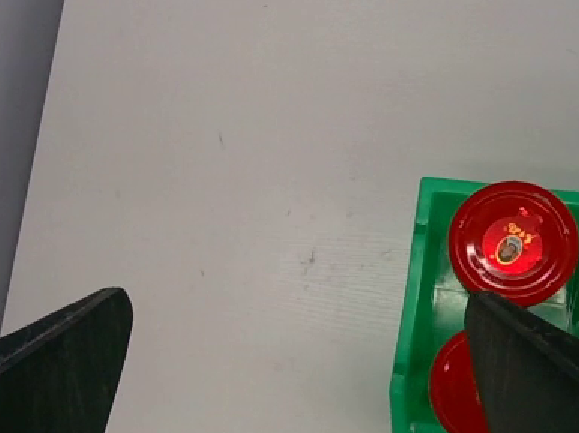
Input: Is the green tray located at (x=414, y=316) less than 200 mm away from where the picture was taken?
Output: No
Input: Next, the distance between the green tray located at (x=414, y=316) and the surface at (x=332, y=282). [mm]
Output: 111
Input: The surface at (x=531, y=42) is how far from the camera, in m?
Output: 0.448
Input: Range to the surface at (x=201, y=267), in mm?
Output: 500
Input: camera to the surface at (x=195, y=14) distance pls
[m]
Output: 0.550
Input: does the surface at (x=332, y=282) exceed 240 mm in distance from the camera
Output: Yes
